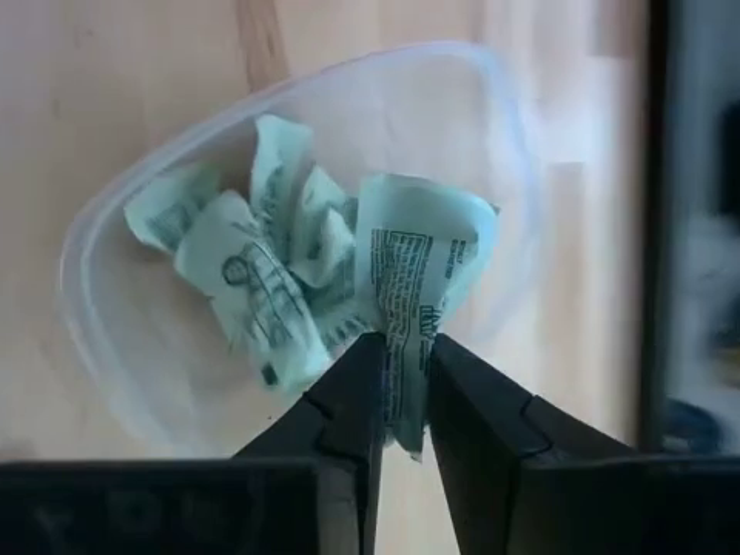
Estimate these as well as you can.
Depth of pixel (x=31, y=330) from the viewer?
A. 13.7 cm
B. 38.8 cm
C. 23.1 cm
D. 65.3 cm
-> A
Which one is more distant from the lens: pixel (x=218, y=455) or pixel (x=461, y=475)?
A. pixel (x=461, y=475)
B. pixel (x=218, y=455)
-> B
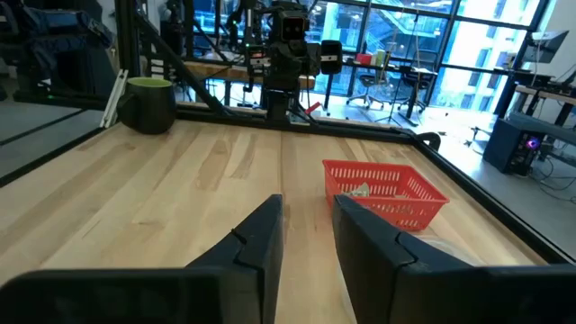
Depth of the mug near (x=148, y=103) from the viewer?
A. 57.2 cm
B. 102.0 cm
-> A
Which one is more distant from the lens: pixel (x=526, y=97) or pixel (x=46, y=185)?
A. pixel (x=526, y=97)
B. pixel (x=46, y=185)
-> A
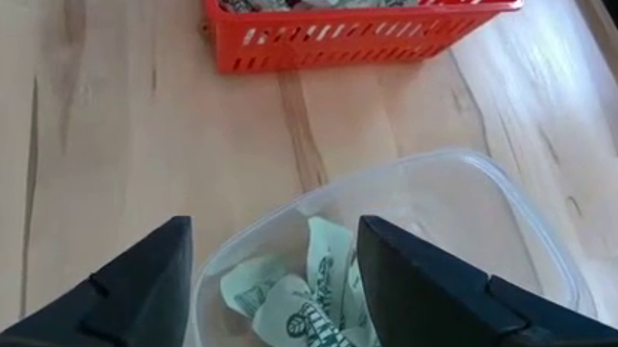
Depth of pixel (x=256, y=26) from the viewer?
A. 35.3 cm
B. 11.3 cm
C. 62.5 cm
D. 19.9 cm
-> D
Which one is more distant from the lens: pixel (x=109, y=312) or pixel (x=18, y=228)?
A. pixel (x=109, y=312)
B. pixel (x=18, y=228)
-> B
